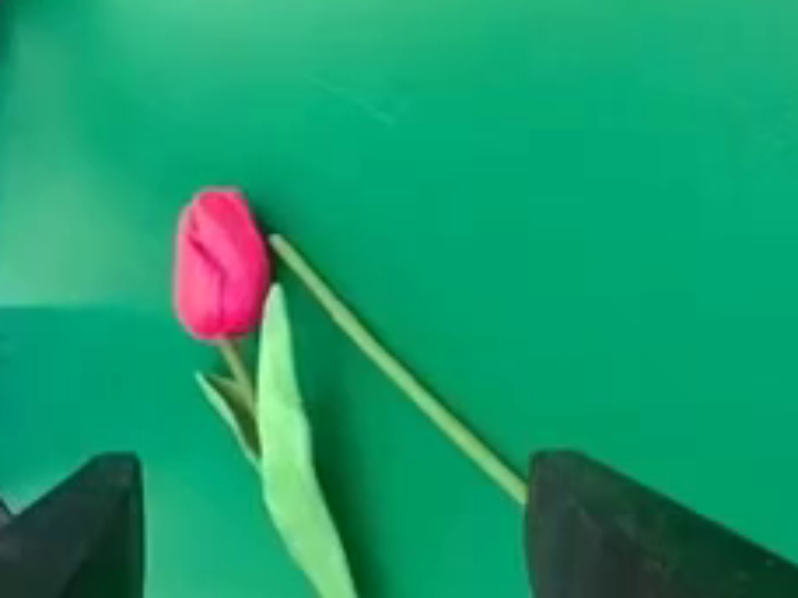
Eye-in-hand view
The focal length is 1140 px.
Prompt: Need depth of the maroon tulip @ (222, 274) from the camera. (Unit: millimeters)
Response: Approximately 330 millimeters.

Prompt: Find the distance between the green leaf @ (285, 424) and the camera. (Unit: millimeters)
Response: Close to 305 millimeters.

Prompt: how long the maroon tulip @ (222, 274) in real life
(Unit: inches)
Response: It comes to about 1.7 inches.

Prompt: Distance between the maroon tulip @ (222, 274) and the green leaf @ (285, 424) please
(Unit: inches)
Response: I get 2.0 inches.

